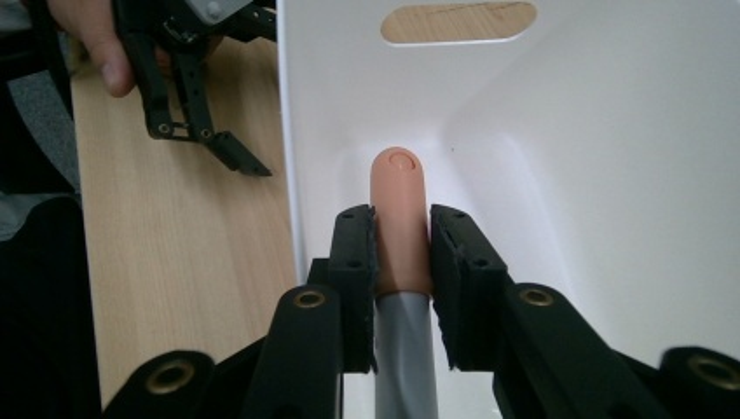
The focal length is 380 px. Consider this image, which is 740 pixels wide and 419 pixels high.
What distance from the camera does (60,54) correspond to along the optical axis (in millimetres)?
259

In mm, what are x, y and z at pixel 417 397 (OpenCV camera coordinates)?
(10, 38, 77)

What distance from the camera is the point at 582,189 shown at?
23.9 cm

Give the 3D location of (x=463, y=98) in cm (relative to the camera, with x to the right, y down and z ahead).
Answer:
(6.2, -7.3, 24.9)

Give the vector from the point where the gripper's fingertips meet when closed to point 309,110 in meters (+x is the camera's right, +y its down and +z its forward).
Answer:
(-0.041, -0.061, 0.095)

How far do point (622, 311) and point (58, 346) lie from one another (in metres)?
0.364

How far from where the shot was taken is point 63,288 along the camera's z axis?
0.897 feet

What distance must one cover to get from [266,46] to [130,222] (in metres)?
0.164

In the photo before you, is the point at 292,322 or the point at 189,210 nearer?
the point at 292,322

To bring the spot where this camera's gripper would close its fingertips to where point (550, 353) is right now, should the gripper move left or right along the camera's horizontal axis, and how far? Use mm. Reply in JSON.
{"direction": "right", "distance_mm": 17}

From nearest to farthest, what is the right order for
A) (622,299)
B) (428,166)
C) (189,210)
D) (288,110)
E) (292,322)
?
(292,322) → (288,110) → (622,299) → (189,210) → (428,166)

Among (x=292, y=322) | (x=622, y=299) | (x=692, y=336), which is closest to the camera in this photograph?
(x=292, y=322)

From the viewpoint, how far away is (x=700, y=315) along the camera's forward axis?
181 mm

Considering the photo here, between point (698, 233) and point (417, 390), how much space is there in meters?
0.177

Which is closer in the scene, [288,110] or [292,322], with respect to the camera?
[292,322]

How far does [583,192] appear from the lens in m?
0.238

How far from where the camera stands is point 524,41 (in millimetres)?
211

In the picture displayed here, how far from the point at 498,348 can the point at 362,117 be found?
0.195 meters

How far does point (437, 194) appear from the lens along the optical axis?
0.859 feet

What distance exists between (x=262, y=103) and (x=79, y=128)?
0.124m

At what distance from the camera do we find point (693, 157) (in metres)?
0.173

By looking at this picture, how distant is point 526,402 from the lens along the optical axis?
0.063 meters

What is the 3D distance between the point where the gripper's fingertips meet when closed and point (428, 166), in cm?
16.4

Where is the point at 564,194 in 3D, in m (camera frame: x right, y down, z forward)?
(0.130, -0.010, 0.251)

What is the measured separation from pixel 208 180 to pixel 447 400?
0.202 meters

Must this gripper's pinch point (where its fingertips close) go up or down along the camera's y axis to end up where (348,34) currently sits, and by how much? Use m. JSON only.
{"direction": "up", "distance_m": 0.091}

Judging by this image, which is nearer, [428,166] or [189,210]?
[189,210]
